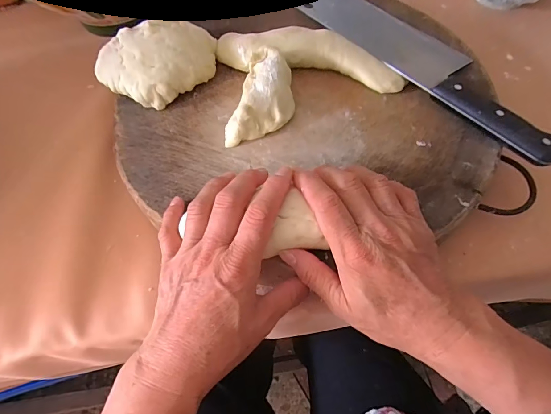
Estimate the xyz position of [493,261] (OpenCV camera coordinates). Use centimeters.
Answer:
(18.5, 4.6, 30.2)

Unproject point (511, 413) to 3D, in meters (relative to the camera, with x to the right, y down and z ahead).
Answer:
(0.134, 0.117, 0.202)

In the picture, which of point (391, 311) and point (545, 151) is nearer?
point (391, 311)

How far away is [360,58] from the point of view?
342 mm

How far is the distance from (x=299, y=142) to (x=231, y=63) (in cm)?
11.8

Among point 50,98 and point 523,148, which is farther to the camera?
point 50,98

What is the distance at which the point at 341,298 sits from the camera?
233 millimetres

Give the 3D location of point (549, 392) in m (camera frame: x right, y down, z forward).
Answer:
(0.150, 0.102, 0.195)

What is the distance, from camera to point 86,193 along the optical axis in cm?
33.9

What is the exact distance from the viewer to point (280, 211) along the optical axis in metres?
0.24

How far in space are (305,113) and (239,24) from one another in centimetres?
15.8

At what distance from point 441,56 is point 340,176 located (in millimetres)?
206

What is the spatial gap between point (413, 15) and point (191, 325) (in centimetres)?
39.5

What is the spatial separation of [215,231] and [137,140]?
5.88 inches

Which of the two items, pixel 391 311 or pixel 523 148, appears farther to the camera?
pixel 523 148

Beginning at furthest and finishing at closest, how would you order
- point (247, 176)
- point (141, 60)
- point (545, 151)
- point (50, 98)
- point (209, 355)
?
1. point (50, 98)
2. point (141, 60)
3. point (545, 151)
4. point (247, 176)
5. point (209, 355)

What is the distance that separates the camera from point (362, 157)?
307 millimetres

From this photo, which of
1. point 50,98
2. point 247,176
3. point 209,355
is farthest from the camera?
point 50,98

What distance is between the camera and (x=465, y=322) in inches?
8.56

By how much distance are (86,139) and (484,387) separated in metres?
0.40

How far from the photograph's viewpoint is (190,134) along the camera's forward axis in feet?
1.07

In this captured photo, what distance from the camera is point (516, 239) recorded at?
306mm

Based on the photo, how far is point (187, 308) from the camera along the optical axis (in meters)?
0.22
